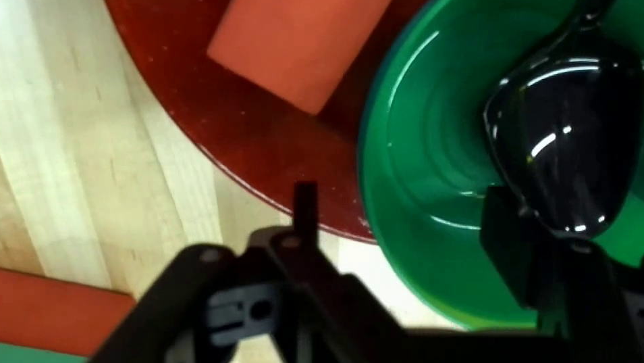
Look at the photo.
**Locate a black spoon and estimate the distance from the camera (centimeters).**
(565, 139), 15.7 cm

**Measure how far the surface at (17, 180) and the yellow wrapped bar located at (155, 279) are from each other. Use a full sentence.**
I can't tell, because I don't see any yellow wrapped bar.

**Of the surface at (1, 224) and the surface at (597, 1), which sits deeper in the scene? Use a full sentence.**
When the surface at (1, 224) and the surface at (597, 1) are compared by camera distance, the farther is the surface at (1, 224).

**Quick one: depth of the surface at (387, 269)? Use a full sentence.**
From the viewpoint of this photo, the surface at (387, 269) is 25.0 cm away.

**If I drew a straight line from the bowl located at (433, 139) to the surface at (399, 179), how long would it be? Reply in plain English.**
Straight-line distance, the bowl located at (433, 139) to the surface at (399, 179): 1.9 cm.

